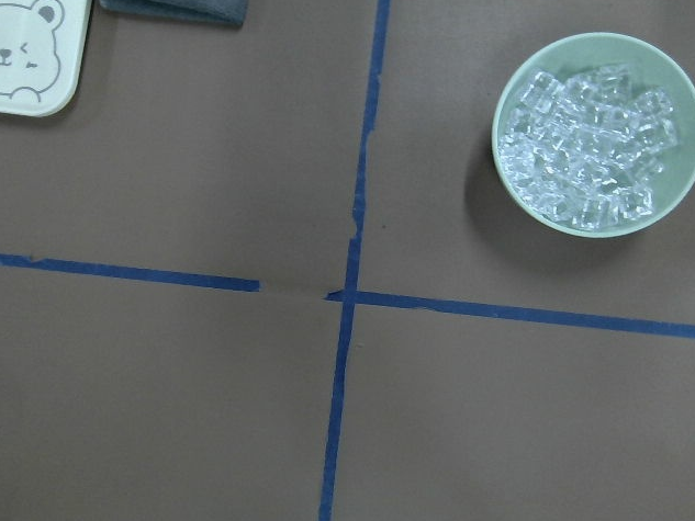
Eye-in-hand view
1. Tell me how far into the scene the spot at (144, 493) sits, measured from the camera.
16.1 inches
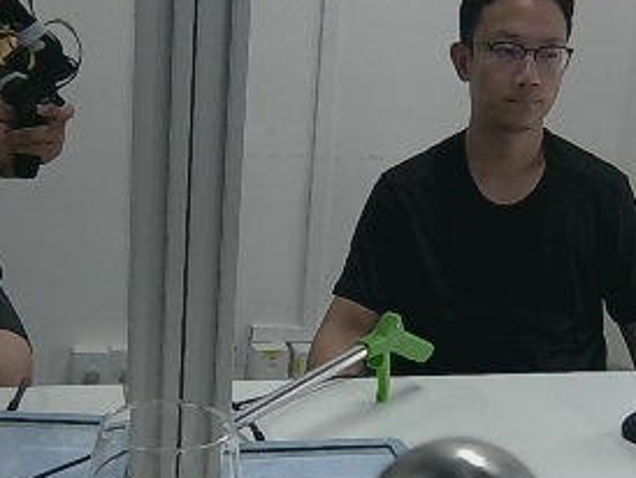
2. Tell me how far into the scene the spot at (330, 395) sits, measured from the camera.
54.5 inches
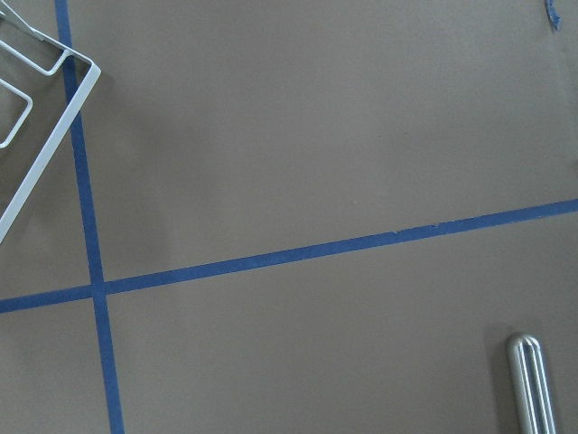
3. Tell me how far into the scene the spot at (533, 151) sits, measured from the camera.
13.4 inches
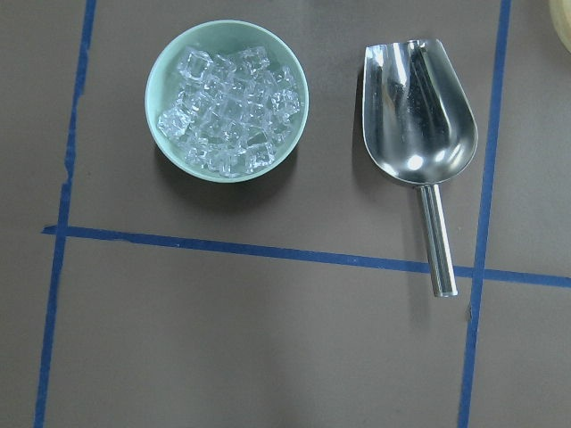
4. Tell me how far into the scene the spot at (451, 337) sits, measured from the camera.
15.5 inches
